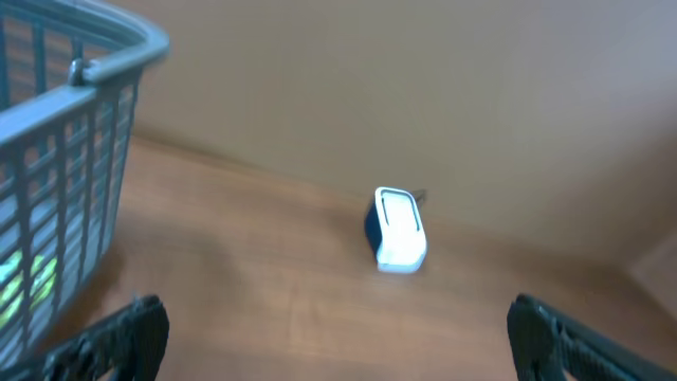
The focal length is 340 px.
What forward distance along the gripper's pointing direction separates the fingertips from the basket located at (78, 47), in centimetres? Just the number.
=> 29.3
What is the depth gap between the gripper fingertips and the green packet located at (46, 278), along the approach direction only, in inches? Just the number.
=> 5.5
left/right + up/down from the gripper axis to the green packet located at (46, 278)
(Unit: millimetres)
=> left: 232, then down: 109
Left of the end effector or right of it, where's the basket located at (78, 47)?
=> left
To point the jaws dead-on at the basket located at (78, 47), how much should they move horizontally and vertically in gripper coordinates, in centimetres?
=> left: 25.8, then up: 5.3
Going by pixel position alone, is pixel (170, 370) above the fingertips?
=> no
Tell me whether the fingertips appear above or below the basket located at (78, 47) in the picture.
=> below
